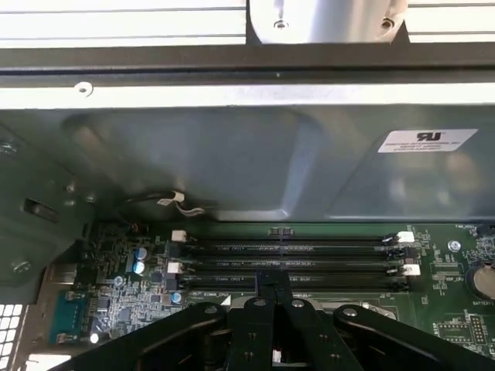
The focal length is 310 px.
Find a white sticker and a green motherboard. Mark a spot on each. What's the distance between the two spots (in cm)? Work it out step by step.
White sticker: at (401, 141), depth ≈ 11.2 cm
Green motherboard: at (116, 301), depth ≈ 20.0 cm
Gap in the image plane ≈ 17.0 cm
Depth gap = 20.0 - 11.2 = 8.8 cm
Total distance = √(gap in the image plane² + depth gap²) = √(17.0² + 8.8²) = 19.1 cm
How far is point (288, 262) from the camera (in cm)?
20.5
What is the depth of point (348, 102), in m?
0.075
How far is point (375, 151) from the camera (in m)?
0.120
